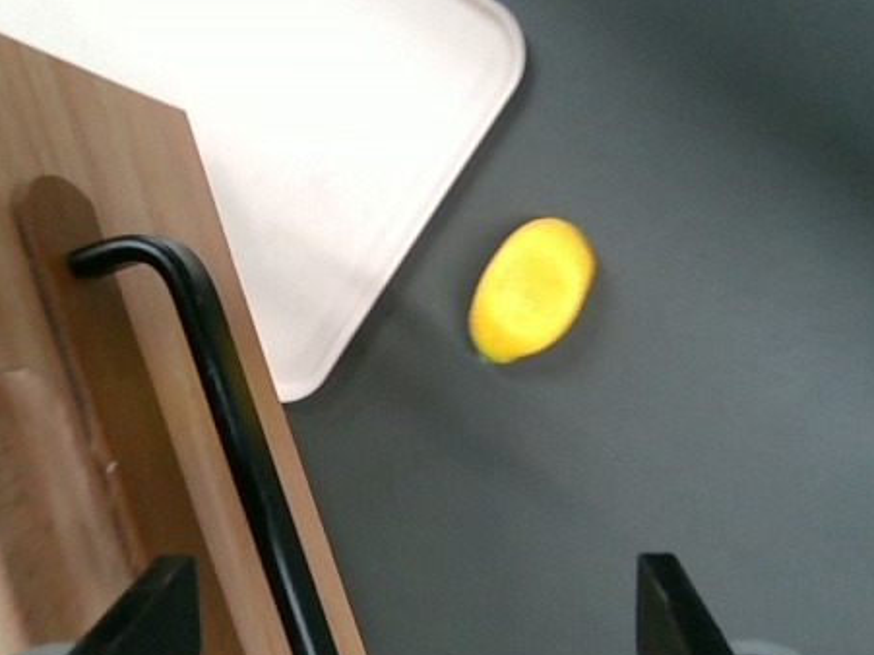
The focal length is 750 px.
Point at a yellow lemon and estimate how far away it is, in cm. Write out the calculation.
Pixel: (533, 291)
Opposite edges: (489, 362), (571, 225)
Span in the image = √((571 − 489)² + (362 − 225)²) = 160 px
Real span ≈ 8.8 cm
Distance from the camera = focal length × real span / span in the image = 750 × 8.8 / 160 = 41.3 cm
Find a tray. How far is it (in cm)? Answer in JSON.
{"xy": [272, 80], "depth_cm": 45.1}
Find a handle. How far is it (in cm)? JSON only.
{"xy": [243, 483], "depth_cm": 16.6}
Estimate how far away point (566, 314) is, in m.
0.405
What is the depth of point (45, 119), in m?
0.184
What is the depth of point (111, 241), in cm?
17.5
